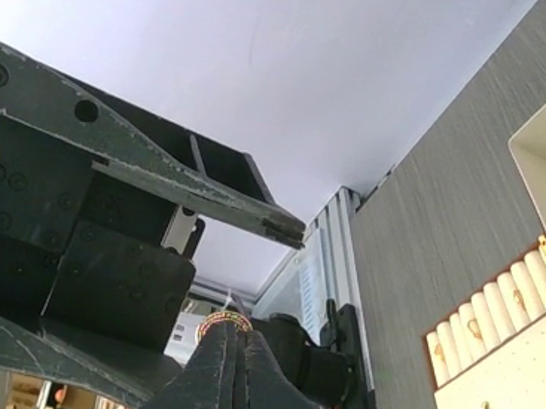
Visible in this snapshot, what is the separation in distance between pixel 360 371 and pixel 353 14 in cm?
40.2

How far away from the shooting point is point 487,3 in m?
0.672

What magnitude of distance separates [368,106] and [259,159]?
0.164 meters

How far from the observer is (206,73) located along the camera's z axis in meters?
0.738

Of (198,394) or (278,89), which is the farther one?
(278,89)

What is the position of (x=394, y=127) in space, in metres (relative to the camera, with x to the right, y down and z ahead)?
(0.159, -0.099, 0.783)

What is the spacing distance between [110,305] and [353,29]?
0.557 metres

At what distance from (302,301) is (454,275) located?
12.41 inches

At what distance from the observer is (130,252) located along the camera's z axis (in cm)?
21.9

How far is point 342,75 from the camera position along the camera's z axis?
0.736 metres

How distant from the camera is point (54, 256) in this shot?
21.6 centimetres

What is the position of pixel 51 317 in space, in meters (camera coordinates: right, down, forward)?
(-0.083, 0.042, 0.210)

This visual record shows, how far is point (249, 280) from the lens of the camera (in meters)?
0.992

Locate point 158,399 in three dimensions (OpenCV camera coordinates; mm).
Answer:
(-18, 31, 89)

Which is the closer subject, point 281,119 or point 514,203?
point 514,203

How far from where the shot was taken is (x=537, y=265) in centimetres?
45.7

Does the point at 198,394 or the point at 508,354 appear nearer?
the point at 198,394

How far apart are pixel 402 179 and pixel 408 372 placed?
0.835 feet

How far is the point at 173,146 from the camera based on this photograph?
0.206m

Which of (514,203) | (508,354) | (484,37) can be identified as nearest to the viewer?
(508,354)

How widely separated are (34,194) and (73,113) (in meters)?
0.037

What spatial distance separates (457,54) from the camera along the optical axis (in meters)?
0.711

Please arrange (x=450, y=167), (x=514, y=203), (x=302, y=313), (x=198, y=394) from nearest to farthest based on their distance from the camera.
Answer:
(x=198, y=394) < (x=514, y=203) < (x=450, y=167) < (x=302, y=313)
